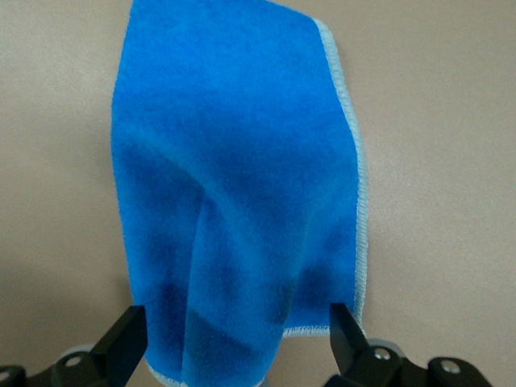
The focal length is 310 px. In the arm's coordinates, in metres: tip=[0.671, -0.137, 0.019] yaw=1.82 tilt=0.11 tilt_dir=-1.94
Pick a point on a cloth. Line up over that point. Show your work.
Cloth: pixel (239, 164)
Where the gripper would land: (239, 308)
Offset right in the picture ≈ 0.002 m
Offset up in the picture ≈ 0.075 m
Picture right, in the arm's axes = (cos(yaw), sin(yaw)) = (cos(1.82), sin(1.82)) = (-0.247, 0.969)
Picture up, in the arm's axes = (-sin(yaw), cos(yaw)) = (-0.969, -0.247)
Move = offset right × picture right + offset up × picture up = 0.002 × (-0.247, 0.969) + 0.075 × (-0.969, -0.247) = (-0.073, -0.017) m
New position = tip + move = (0.671, -0.137) + (-0.073, -0.017) = (0.598, -0.154) m
Length of the move = √((-0.073)² + (-0.017)²) = 0.075 m
Lined up before moving (within 0.02 m)? 0.075 ≥ 0.02, so no
